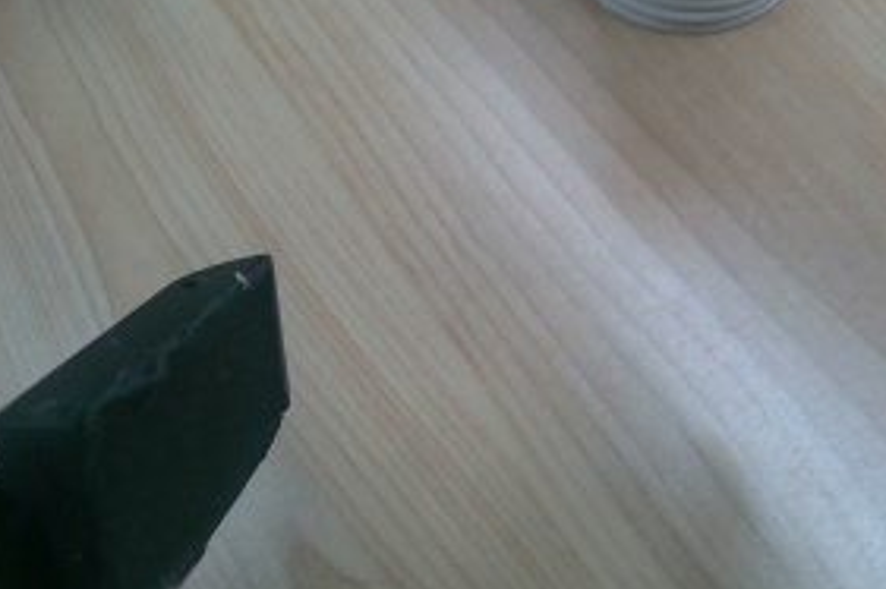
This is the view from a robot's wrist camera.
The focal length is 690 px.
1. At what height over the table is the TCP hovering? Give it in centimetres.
Roughly 5.8 cm.
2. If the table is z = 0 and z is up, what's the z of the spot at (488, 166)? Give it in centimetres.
Roughly 0.0 cm.
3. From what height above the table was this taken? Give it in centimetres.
Roughly 16.4 cm.
